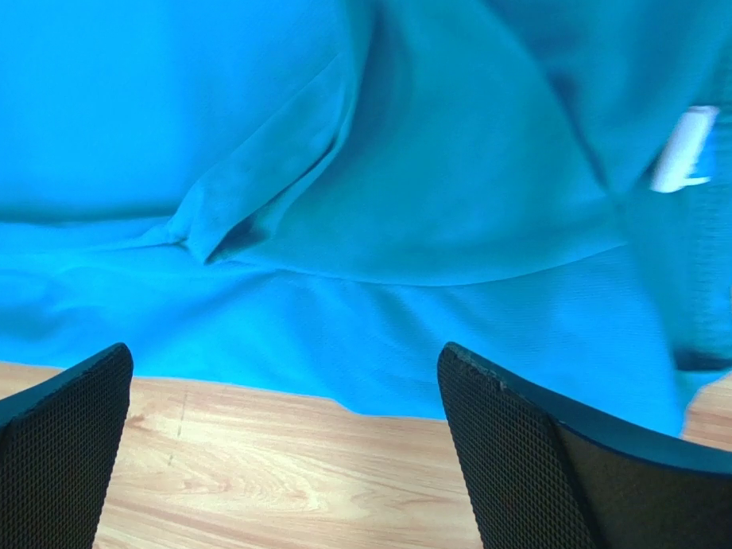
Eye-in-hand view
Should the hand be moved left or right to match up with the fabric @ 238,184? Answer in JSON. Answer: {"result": "left"}
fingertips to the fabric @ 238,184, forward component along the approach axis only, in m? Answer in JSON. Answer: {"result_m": 0.094}
